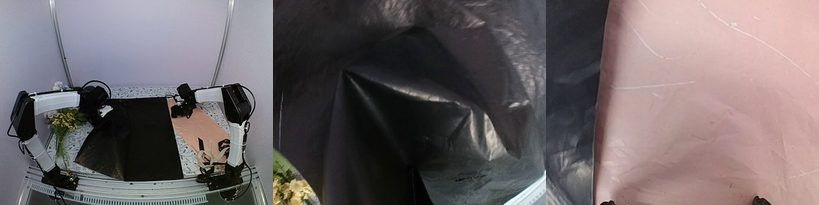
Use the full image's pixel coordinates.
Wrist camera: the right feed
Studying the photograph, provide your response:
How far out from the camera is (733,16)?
95mm

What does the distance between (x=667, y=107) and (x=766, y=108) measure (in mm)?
47

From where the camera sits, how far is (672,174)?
0.095 meters

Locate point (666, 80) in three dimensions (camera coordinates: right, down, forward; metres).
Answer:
(-0.007, -0.010, 0.096)

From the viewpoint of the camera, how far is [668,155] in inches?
3.76

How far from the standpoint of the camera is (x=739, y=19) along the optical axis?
9.5 centimetres

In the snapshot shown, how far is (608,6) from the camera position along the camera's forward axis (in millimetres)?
97

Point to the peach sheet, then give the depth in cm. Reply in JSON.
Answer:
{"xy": [741, 81], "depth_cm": 9.4}

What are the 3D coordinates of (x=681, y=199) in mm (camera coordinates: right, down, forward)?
(0, 47, 95)

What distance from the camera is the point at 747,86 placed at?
94 mm

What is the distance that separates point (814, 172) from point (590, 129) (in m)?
0.117

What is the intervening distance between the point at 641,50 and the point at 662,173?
0.059m

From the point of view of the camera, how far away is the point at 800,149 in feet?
0.304

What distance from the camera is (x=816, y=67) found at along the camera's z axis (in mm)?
93

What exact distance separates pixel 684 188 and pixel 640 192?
0.022 metres
